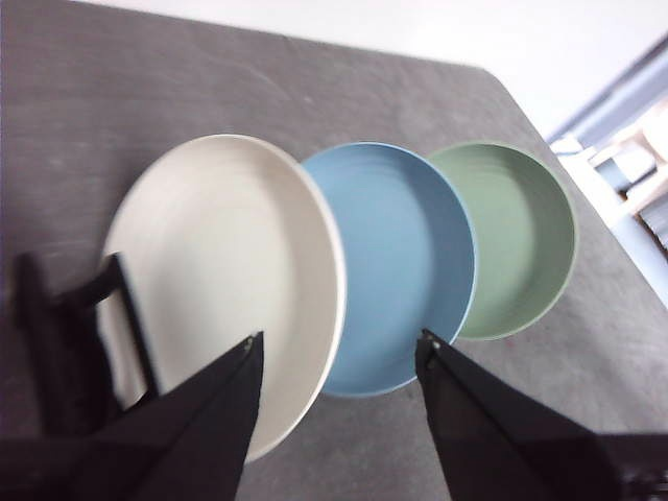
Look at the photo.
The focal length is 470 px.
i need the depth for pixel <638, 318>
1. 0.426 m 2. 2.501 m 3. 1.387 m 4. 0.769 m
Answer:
4
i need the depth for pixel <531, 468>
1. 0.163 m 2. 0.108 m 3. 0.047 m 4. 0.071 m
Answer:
4
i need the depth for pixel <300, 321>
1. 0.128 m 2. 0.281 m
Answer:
2
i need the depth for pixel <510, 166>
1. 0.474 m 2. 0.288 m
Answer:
1
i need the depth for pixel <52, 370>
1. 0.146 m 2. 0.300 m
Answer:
2
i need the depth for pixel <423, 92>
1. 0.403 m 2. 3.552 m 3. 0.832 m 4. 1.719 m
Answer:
3
